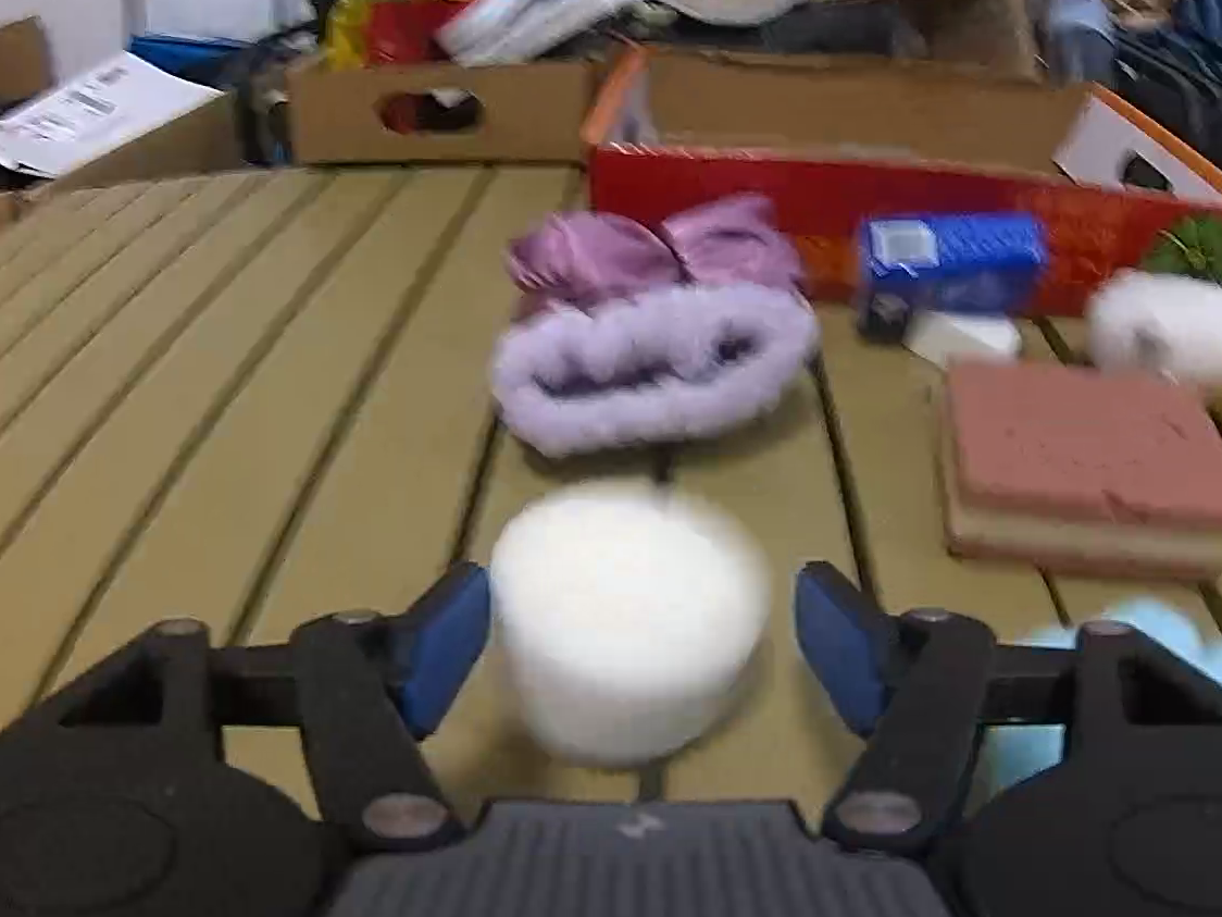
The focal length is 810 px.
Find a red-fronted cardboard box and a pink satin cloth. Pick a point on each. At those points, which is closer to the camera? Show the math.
Red-fronted cardboard box: at (755, 118), depth ≈ 53.0 cm
Pink satin cloth: at (580, 260), depth ≈ 28.5 cm
Compare the depths: 28.5 < 53.0
Closer to the camera: pink satin cloth
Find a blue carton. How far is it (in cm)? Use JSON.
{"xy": [918, 260], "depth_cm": 29.2}
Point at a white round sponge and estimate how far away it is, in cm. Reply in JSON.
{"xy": [676, 579], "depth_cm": 16.8}
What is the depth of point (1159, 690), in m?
0.076
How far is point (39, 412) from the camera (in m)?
0.292
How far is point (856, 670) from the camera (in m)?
0.109
